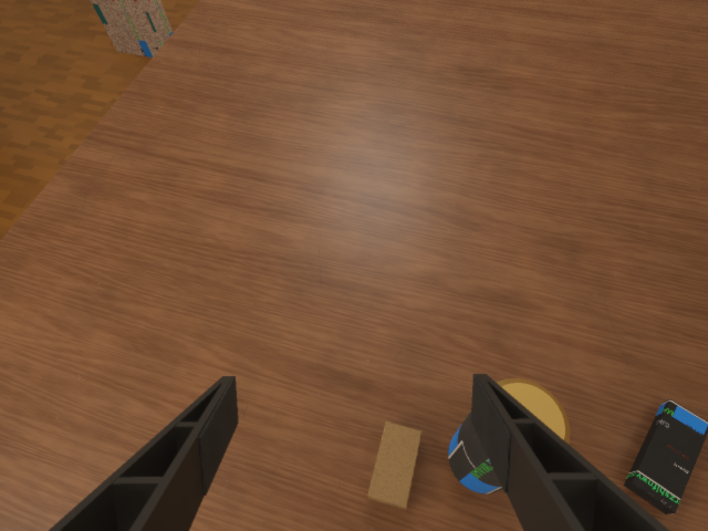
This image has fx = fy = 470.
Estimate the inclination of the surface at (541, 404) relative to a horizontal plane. 0°
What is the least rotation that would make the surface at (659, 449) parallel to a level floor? 0°
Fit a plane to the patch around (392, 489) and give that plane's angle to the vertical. 90°
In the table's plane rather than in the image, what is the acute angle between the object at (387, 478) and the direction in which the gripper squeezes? 73°
